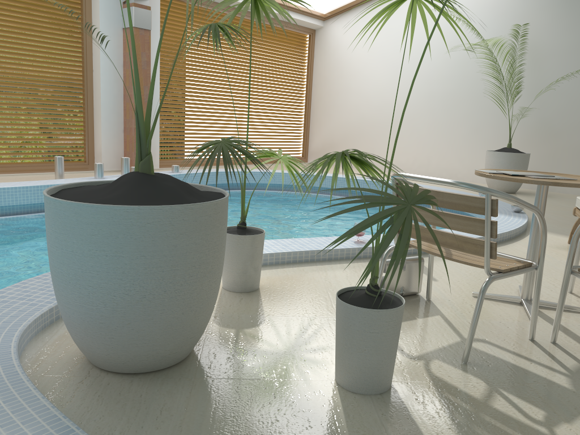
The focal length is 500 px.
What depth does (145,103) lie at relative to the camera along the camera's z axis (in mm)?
7865

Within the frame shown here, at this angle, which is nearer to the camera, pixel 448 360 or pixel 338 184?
pixel 448 360

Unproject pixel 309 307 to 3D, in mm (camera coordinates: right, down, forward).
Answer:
(101, 462, 2584)

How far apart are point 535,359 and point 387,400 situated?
2.63 feet

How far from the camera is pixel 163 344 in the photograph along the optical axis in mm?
1761

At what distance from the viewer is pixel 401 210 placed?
141 cm

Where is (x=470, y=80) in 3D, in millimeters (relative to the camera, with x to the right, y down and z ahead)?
(3325, -2513, 9228)

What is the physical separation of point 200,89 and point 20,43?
3.26 meters

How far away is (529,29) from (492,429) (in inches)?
339

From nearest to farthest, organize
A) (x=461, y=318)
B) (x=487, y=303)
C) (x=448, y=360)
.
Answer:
(x=448, y=360), (x=461, y=318), (x=487, y=303)

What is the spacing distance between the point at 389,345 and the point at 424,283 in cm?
143

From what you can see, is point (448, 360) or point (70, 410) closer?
point (70, 410)

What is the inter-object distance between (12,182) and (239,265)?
4218mm

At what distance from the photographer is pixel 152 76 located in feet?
6.22

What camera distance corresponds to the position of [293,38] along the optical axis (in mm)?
11265

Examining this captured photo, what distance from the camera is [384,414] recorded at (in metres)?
1.66

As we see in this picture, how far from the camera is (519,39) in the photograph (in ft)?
28.2

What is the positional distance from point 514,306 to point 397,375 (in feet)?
3.90

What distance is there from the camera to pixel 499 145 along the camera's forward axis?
355 inches

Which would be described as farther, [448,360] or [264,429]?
[448,360]

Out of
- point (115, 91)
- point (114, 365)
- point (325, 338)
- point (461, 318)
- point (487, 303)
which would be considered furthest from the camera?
point (115, 91)

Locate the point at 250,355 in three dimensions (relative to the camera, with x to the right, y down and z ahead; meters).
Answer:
(-0.16, 0.56, 2.02)

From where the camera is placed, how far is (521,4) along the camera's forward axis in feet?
28.0
